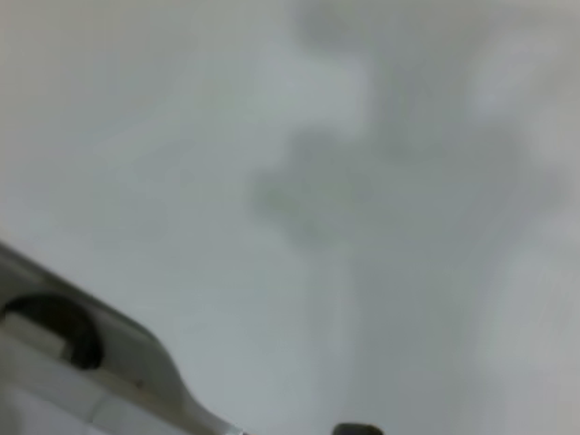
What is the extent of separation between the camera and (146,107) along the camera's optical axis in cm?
45.4

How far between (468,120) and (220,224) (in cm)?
14.7

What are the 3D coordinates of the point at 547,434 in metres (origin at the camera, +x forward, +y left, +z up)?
(0.489, -0.150, -0.127)

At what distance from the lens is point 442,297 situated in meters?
0.47

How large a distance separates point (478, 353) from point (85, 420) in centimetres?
25.7

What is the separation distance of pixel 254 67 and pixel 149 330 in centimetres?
16.2

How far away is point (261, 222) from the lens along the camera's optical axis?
46.6 cm

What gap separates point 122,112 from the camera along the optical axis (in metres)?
0.46

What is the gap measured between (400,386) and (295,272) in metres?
0.09

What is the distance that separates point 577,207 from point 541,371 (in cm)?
9.7

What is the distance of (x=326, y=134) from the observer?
17.97 inches

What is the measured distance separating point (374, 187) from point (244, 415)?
155 mm

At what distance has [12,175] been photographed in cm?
46.2

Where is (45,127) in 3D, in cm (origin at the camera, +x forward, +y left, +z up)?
(45.7, 13.5, 5.0)

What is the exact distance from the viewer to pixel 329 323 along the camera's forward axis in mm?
477

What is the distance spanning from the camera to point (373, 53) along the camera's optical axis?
1.469 feet

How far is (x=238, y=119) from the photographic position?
455 mm

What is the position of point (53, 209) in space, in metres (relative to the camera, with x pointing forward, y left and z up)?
(0.466, 0.133, 0.005)
